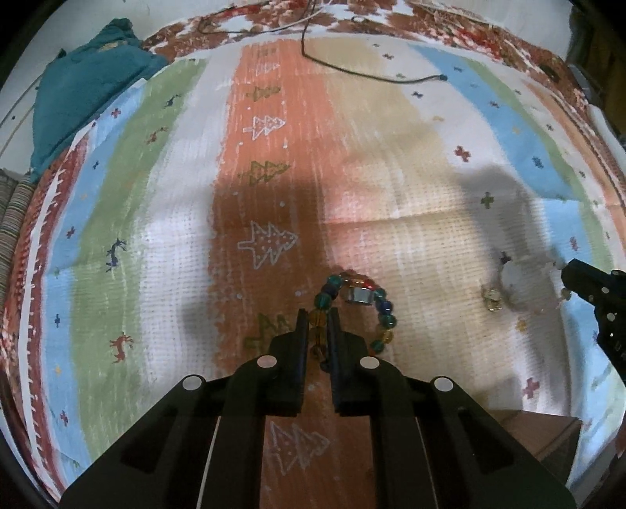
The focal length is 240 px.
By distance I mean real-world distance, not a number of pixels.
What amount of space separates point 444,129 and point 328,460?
0.306 m

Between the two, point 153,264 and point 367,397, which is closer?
point 367,397

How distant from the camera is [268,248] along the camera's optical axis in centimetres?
16.2

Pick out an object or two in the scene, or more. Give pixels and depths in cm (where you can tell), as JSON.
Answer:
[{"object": "black cable", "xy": [352, 73]}, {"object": "silver ring", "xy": [359, 295]}, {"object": "pale jewelry", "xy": [517, 282], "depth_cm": 14.8}]

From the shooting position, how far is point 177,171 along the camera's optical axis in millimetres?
187

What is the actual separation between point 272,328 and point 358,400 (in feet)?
0.294

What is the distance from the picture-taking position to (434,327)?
14.2 cm

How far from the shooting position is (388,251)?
0.529 feet

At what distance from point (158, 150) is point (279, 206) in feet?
0.558

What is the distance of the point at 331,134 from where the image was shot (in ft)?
0.658

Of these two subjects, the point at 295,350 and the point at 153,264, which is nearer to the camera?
the point at 295,350

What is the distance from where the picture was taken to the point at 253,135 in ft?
0.662

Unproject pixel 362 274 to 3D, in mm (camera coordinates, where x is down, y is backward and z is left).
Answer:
(10, -155, -29)

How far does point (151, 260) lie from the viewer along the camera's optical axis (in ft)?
0.513

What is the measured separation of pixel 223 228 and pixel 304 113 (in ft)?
0.472

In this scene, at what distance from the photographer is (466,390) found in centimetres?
12.5

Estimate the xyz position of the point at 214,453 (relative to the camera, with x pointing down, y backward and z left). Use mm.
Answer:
(44, -37, 23)

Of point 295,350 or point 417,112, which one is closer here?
point 295,350
